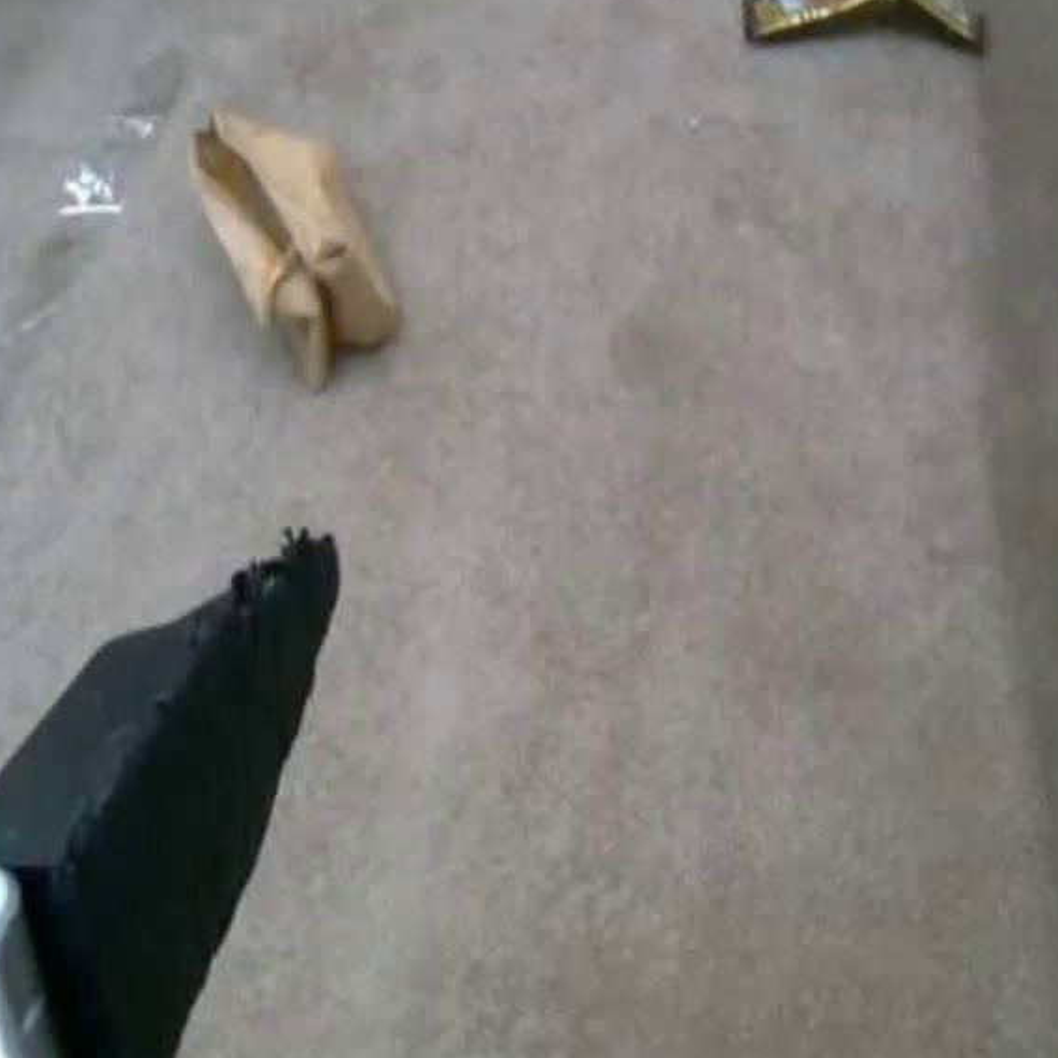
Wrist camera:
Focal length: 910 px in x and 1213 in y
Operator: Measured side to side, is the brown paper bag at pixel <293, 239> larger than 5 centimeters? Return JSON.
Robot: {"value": true}
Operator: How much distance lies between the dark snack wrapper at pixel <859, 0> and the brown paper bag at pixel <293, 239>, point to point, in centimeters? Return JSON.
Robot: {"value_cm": 46.7}
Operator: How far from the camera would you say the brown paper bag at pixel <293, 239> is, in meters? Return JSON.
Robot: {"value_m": 0.558}
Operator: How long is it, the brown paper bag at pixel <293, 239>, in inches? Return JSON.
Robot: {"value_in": 6.3}
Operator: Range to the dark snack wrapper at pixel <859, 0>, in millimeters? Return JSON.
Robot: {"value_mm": 728}
